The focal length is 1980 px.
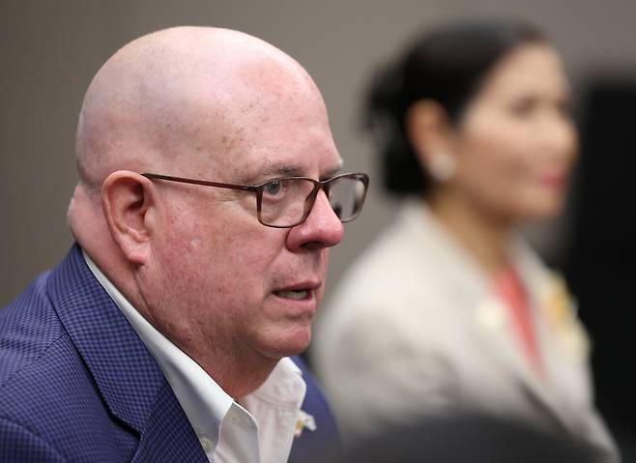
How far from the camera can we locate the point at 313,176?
2.99 m

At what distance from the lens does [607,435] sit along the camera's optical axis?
551 centimetres

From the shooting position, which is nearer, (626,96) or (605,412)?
(605,412)

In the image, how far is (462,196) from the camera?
6.17 m

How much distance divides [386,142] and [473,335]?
38.7 inches

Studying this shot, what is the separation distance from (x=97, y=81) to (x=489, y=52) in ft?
10.3

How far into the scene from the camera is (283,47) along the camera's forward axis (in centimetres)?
866

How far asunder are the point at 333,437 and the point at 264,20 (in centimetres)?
509

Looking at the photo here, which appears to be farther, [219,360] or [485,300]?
[485,300]

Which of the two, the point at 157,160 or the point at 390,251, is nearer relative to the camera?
the point at 157,160

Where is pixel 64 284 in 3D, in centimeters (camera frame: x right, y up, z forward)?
(-38, -8, 299)

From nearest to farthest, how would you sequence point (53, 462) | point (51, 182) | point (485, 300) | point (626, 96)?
point (53, 462)
point (485, 300)
point (51, 182)
point (626, 96)

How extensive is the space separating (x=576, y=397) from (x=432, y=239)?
0.67 m

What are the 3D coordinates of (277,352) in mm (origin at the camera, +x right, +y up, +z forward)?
(-60, -181, 2971)

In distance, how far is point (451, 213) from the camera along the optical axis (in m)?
6.21

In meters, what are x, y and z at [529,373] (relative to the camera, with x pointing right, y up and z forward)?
(0.60, -0.40, 5.60)

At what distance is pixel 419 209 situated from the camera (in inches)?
246

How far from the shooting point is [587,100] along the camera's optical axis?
10922 mm

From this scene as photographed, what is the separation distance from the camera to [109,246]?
9.72 ft

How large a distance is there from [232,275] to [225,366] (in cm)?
17

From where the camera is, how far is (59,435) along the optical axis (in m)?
2.56

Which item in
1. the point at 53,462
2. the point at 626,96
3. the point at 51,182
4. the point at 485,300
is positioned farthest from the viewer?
the point at 626,96

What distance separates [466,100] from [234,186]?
324cm
